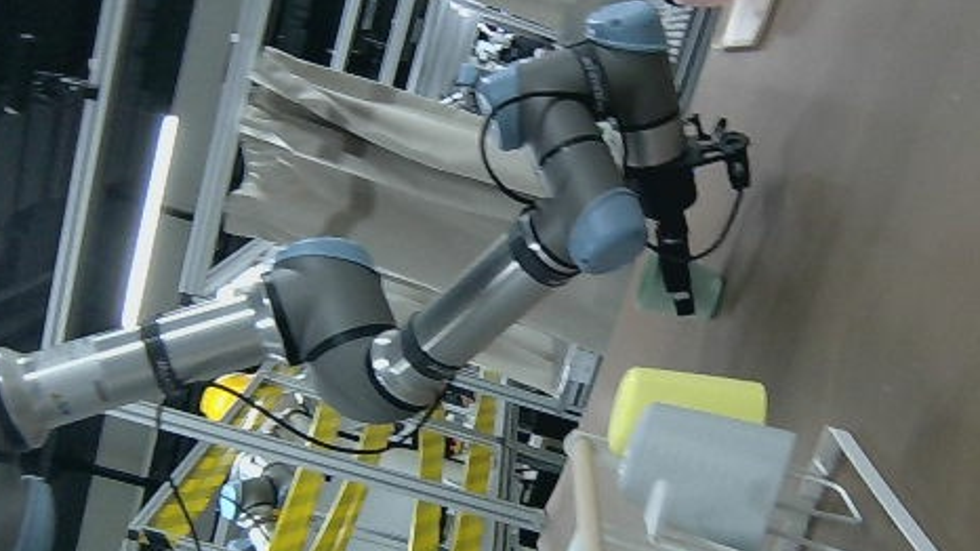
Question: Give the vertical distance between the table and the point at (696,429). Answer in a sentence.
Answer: Its height is 13.5 cm.

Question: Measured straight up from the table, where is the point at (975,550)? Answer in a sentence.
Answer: Its height is 0.0 cm.

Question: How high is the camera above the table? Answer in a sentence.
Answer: It's 27.4 cm up.

